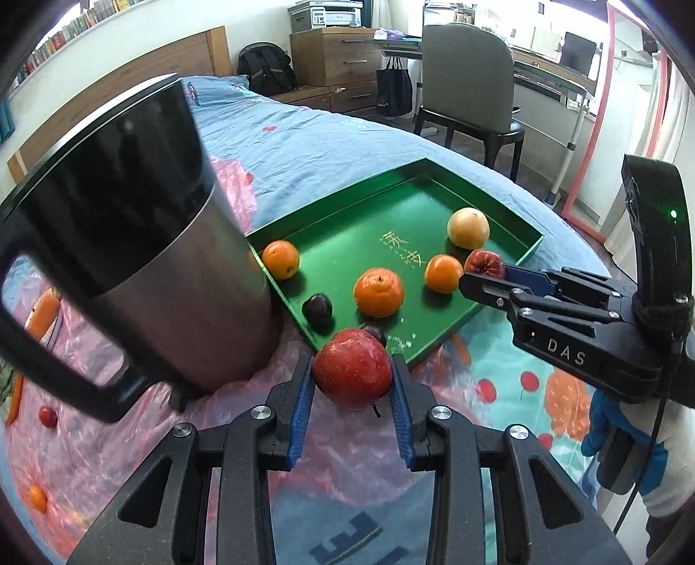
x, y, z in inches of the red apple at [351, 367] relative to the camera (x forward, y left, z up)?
3.8, 0.0, -1.1
